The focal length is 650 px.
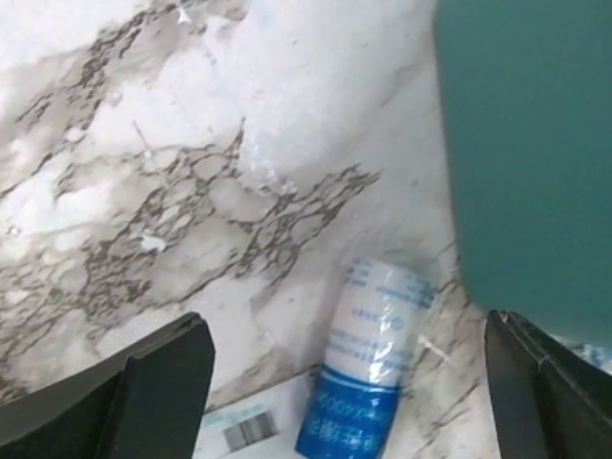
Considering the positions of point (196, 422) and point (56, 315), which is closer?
point (196, 422)

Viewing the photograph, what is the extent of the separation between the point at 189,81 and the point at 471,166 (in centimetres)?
11.2

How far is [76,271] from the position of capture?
24.0 cm

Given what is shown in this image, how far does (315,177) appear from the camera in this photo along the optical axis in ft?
0.85

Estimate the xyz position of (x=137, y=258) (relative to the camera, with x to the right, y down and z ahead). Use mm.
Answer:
(-61, 11, 244)

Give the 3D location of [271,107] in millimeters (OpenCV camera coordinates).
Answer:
(-13, -48, 256)

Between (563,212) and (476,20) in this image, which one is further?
(476,20)

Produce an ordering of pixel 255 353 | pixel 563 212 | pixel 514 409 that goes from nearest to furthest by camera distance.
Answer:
pixel 514 409 < pixel 563 212 < pixel 255 353

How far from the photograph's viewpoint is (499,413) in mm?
129

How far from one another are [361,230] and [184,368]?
0.14 metres

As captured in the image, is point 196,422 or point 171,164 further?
point 171,164

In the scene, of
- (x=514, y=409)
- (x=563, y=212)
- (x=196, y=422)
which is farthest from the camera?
(x=563, y=212)

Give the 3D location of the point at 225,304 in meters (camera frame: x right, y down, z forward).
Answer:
(-0.030, 0.029, 0.250)

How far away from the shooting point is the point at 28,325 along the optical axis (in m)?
0.24

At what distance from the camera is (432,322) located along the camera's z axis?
26.8cm

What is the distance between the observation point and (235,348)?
0.25 m

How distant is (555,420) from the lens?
0.296 ft

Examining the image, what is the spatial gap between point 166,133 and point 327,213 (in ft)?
0.22

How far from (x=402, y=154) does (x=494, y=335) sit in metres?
0.14

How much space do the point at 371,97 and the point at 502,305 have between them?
100mm

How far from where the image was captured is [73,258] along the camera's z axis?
23.9cm

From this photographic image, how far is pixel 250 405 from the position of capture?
24.9 cm

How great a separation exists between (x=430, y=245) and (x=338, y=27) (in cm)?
9.7
